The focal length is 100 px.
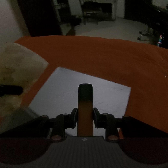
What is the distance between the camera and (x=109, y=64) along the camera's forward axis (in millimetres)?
521

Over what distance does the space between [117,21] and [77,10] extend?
109.5 cm

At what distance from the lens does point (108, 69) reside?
0.497 m

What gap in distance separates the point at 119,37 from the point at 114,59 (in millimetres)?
1391

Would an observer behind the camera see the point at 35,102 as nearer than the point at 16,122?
No

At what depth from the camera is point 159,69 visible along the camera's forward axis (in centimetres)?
44.6

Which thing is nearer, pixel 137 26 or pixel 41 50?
pixel 41 50

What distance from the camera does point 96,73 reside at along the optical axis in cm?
49.2

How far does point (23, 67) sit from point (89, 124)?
0.610 feet

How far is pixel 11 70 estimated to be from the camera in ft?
0.570

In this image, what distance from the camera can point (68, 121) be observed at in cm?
9.3

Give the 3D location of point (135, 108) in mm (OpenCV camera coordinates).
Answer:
(212, 100, 353)

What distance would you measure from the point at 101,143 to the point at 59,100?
1.181ft

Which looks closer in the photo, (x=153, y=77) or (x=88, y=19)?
(x=153, y=77)

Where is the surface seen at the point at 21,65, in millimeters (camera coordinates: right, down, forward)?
(-143, -44, 186)

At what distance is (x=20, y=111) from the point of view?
0.309 meters

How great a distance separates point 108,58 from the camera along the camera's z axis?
0.548 meters
